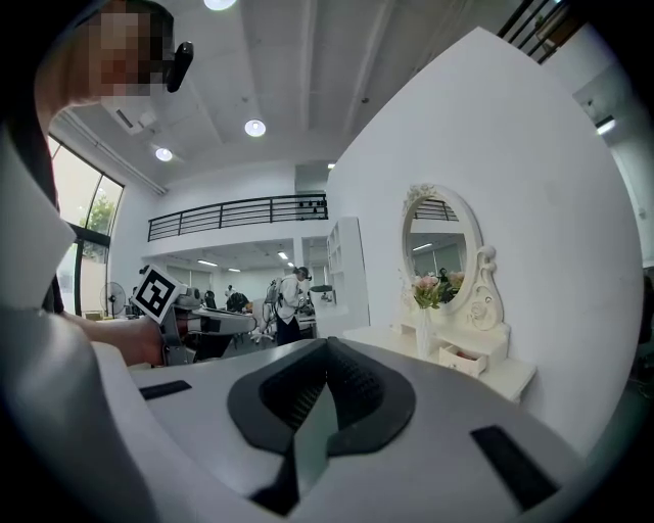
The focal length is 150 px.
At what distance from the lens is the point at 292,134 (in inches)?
152.72

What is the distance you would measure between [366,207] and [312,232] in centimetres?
232.0

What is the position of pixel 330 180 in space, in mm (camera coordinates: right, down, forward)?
(41, -1761, 3088)

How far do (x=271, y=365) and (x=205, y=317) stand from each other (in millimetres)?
184

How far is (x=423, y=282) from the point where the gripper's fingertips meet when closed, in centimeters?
60.4

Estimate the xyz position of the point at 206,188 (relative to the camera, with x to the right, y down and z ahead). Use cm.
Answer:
(-360.2, -219.0, 362.8)

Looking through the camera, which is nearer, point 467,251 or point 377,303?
point 467,251

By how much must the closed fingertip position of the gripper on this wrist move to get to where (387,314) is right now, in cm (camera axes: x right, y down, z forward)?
(52.0, 39.7, 115.2)

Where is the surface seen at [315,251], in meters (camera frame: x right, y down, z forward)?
(-0.399, -0.313, 4.576)

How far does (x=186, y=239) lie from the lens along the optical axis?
131.52 inches

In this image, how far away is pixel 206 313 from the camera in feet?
0.617

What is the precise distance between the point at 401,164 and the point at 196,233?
4768 millimetres

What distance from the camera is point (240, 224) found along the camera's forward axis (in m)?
3.567

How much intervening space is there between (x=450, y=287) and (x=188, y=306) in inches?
37.30

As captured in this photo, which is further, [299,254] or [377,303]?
[299,254]

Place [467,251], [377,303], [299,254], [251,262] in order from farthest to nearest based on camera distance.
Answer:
[251,262] > [299,254] > [377,303] > [467,251]

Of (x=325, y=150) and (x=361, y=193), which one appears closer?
(x=361, y=193)

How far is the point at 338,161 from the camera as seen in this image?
2372 millimetres

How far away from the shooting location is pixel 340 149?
4117 mm

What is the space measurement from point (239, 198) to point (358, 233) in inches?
145.38

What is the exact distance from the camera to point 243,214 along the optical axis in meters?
3.619

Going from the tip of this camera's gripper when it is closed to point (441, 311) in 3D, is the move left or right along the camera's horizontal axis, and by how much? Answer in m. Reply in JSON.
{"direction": "right", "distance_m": 0.554}

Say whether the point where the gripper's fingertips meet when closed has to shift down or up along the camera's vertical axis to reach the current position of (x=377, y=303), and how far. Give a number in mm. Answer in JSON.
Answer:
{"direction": "down", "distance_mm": 356}

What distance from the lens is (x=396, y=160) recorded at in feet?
2.994

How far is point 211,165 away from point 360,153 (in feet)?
15.888

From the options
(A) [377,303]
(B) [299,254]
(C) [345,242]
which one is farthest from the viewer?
(B) [299,254]

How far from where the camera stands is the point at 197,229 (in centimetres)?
341.2
